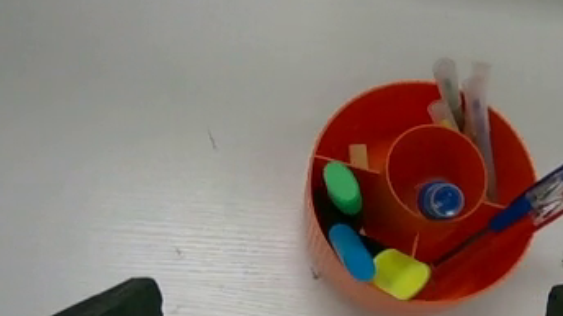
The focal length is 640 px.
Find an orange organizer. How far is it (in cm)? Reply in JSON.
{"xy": [391, 169], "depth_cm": 37.9}
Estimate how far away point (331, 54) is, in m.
0.517
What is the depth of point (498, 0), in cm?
55.8
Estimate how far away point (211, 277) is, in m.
0.451
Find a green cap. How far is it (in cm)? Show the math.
Pixel: (341, 184)
Edges: (330, 162), (355, 214)
Size in the image = √((355 − 330)² + (214 − 162)²) = 58 px
Actual size ≈ 3.3 cm
Depth = focal length × actual size / size in the image = 640 × 3.3 / 58 = 36.4 cm
